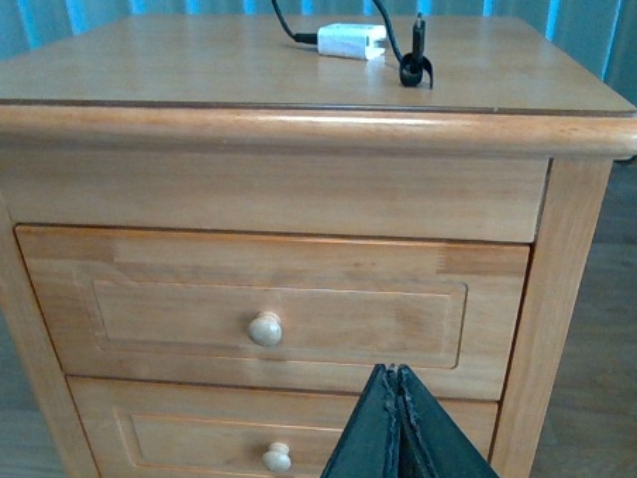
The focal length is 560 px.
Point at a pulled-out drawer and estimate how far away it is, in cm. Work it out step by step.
Location: (236, 309)
Edge pixels: (41, 303), (514, 323)
Apparent span = √((514 - 41)² + (323 - 303)²) = 473 px
Physical span ≈ 36.4 cm
Depth = focal length · physical span / apparent span = 560 · 36.4 / 473 = 43.1 cm
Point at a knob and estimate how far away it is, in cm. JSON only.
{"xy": [264, 329], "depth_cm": 41.2}
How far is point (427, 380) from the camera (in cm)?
44.6
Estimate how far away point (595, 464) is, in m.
0.70
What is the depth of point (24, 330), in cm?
46.0
